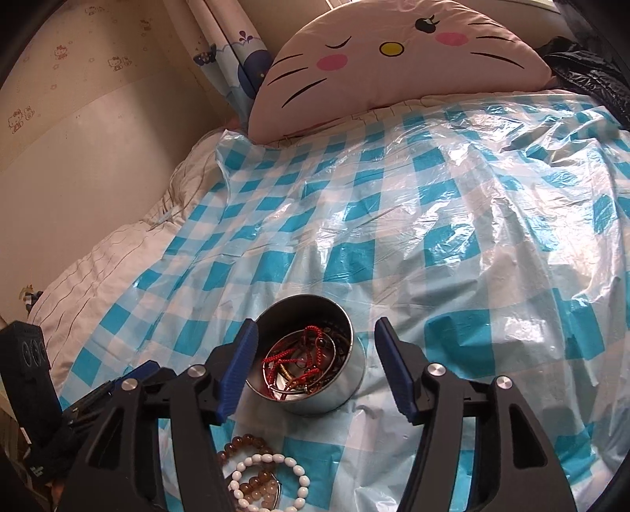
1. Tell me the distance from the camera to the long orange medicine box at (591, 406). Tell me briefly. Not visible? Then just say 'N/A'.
N/A
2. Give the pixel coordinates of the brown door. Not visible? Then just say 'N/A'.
N/A
